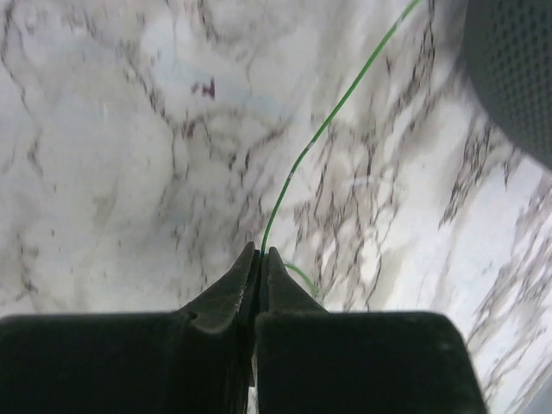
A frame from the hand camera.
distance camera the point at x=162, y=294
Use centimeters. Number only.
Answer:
16.2
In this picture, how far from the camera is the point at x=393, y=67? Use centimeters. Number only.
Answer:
15.8
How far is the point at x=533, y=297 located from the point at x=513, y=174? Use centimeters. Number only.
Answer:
16.6
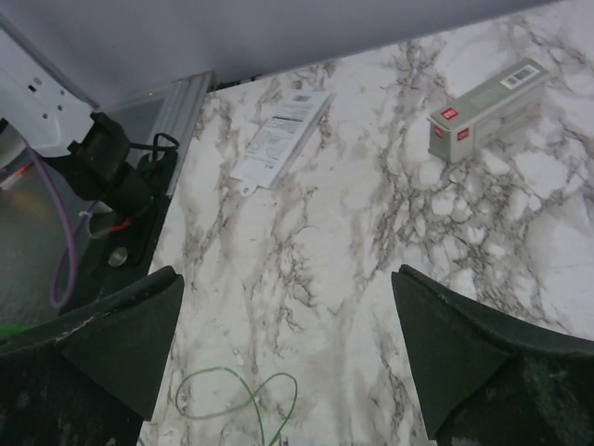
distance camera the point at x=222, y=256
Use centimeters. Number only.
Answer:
43.8
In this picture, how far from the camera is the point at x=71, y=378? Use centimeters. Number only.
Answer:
7.9
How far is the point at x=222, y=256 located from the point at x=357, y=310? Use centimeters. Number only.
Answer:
17.9
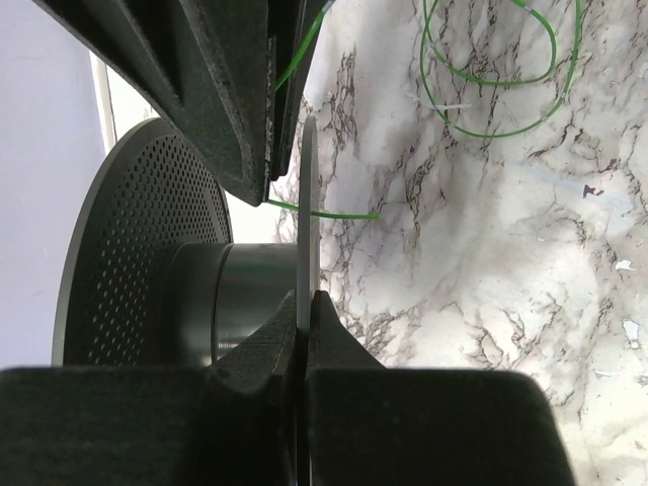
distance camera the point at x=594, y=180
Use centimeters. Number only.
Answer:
21.3
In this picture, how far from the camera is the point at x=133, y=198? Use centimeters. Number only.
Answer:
14.0
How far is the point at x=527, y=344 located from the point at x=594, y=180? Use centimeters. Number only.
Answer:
12.1
